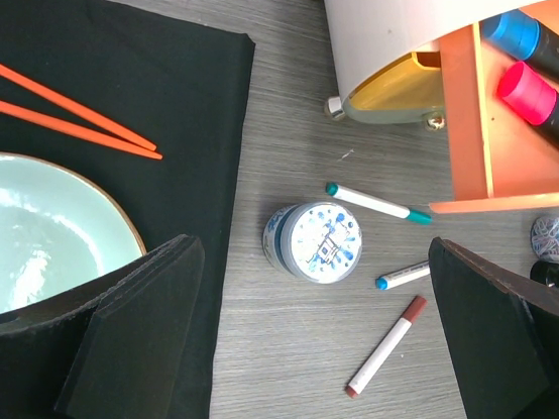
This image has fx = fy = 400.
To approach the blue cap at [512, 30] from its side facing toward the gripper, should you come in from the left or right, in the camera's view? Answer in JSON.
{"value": "left"}

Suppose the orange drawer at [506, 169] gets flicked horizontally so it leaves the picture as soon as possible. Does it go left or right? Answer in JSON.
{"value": "right"}

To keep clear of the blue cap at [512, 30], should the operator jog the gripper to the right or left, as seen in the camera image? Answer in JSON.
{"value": "left"}

